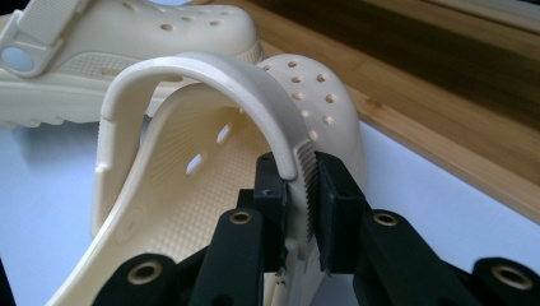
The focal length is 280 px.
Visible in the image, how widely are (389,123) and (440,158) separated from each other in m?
0.046

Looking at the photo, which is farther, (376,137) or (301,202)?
(376,137)

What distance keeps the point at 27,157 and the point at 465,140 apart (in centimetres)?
38.4

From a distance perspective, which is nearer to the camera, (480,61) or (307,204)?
(307,204)

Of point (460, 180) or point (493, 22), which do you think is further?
point (493, 22)

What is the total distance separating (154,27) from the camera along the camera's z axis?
194 mm

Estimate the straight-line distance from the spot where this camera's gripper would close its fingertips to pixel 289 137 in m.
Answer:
0.030

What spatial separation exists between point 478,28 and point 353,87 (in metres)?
0.166

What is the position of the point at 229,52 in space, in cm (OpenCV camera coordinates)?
(-2.9, -7.4, 20.5)

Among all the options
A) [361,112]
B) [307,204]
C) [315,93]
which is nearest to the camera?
[307,204]

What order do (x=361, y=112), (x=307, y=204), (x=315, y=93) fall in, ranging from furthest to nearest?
1. (x=361, y=112)
2. (x=315, y=93)
3. (x=307, y=204)

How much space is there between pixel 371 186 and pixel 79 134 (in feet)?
0.894

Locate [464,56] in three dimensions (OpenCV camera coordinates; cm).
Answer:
(19.2, -9.5, 27.0)

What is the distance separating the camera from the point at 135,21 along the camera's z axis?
0.190m

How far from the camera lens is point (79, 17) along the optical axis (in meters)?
0.175

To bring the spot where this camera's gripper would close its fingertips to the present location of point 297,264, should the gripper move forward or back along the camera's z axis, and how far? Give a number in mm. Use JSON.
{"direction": "back", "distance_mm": 28}

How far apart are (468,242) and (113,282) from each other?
199 mm

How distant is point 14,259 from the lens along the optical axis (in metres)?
0.201

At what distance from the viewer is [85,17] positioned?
0.177 meters

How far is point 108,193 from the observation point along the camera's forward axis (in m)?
0.140

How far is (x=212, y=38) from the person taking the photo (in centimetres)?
20.2

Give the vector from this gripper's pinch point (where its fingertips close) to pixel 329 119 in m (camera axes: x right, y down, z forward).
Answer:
(0.026, -0.026, 0.050)

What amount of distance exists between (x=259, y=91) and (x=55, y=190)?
0.778 ft

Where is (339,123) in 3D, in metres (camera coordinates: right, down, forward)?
(0.041, -0.018, 0.163)

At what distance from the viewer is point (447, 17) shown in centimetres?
31.2

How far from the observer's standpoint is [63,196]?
0.751ft

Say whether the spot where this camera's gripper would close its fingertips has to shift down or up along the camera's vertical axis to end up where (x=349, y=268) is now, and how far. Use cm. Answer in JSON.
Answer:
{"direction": "down", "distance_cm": 2.5}
